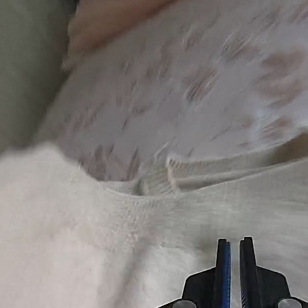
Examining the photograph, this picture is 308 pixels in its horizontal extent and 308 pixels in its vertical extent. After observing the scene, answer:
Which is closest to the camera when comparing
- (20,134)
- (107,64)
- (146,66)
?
(146,66)

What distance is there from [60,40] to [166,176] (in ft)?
5.762

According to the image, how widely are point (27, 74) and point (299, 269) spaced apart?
166.4 centimetres

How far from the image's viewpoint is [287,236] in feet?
0.570

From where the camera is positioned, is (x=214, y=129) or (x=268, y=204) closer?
(x=268, y=204)

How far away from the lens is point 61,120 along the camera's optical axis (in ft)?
2.409

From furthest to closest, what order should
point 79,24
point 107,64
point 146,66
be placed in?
point 79,24, point 107,64, point 146,66

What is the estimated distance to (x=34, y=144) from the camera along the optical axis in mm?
804

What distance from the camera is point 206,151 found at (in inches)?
11.57

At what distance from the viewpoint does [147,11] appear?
841 mm

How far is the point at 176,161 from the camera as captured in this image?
1.025 feet

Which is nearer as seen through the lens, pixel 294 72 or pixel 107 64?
pixel 294 72

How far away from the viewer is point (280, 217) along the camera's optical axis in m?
0.187

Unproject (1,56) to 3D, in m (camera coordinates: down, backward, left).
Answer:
(-0.517, -1.397, 0.851)

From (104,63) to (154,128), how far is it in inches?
19.41

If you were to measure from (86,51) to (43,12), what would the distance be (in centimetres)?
100.6

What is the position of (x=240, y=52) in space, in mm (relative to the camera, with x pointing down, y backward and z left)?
(-137, -373, -110)

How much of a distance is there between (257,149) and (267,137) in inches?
0.61

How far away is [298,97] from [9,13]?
1769 millimetres

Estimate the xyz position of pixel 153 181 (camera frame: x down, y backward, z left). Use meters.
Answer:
(0.028, -0.308, 0.001)

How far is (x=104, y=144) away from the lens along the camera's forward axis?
1.538 feet

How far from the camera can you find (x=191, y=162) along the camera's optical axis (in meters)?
0.293
